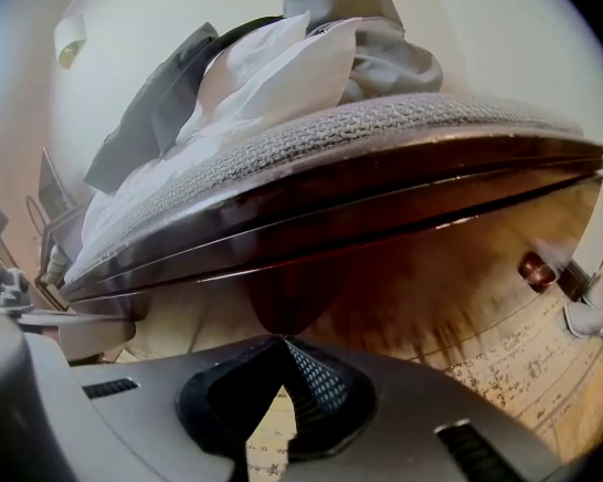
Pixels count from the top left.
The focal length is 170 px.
range to the spot at (x=164, y=184) = 15 cm
range to the spot at (x=149, y=127) = 14 cm
range to the spot at (x=125, y=249) = 8 cm
range to the spot at (x=196, y=134) = 16 cm
range to the spot at (x=180, y=125) = 15 cm
range to the spot at (x=198, y=176) = 7 cm
camera-to-spot at (x=352, y=188) distance = 5 cm
range the spot at (x=125, y=249) to the spot at (x=164, y=184) = 10 cm
